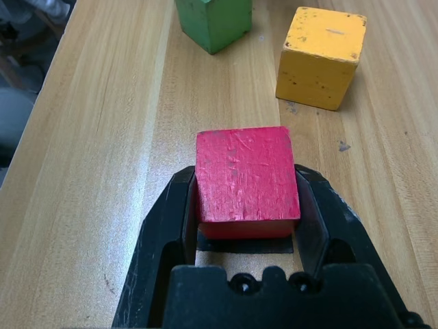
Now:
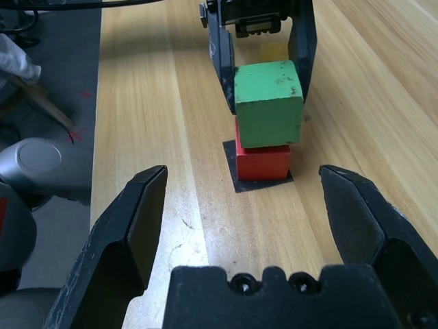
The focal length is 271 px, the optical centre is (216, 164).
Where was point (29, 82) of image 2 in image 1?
[55, 20]
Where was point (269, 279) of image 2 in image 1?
on the gripper
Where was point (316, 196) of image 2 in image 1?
hidden
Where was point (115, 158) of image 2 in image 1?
[46, 149]
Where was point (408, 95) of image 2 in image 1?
out of view
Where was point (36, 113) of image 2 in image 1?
hidden
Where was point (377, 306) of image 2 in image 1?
on the gripper
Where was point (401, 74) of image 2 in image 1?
out of view
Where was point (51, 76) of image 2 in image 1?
hidden
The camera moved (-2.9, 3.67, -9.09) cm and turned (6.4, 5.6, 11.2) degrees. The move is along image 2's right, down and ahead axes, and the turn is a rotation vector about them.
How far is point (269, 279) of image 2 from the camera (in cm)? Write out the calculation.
Match in image 1: it moves with the camera, so can't triangulate
Depth by eye: about 6.0 cm
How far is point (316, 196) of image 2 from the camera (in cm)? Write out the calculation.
Match in image 1: hidden, so can't triangulate
Depth by eye: about 21.1 cm
